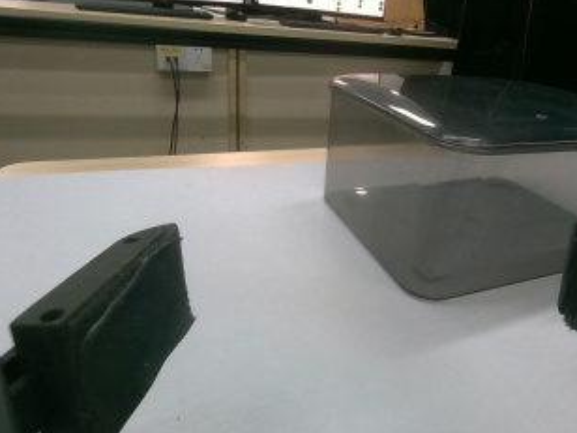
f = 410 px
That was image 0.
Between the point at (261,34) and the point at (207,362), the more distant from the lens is the point at (261,34).
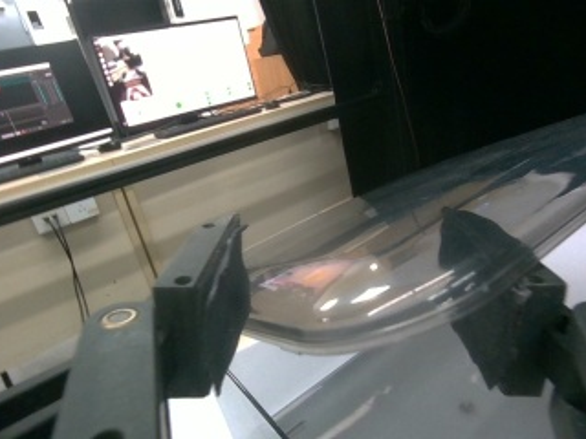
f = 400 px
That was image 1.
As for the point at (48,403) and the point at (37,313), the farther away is the point at (37,313).
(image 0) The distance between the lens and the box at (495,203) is 213 mm.
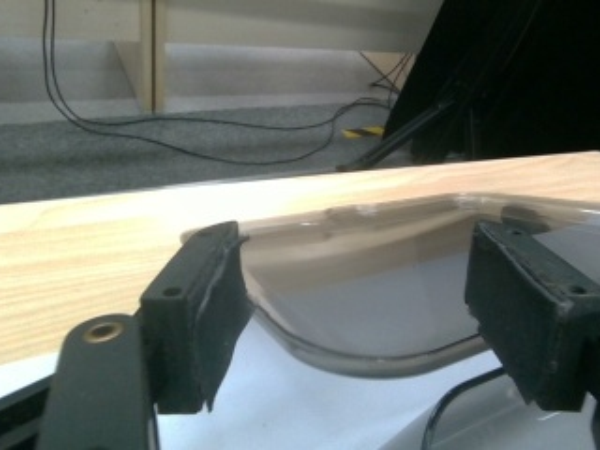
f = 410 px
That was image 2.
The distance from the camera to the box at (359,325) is 200 mm.
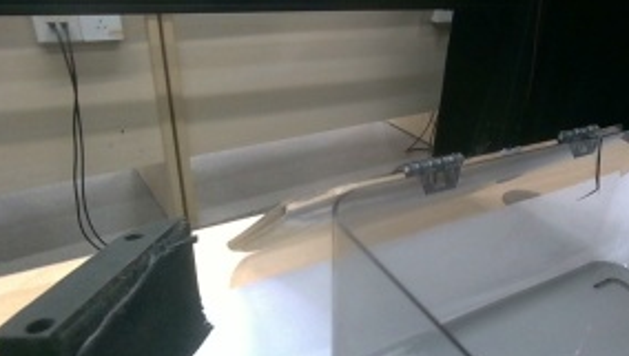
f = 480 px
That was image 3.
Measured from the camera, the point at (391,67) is 1637 mm away.
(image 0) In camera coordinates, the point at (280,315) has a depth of 228 mm.
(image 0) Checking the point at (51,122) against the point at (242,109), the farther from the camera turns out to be the point at (242,109).
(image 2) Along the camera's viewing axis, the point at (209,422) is 151 mm out.
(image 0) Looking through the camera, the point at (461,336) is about 216 mm away.
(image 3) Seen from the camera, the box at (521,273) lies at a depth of 278 mm.
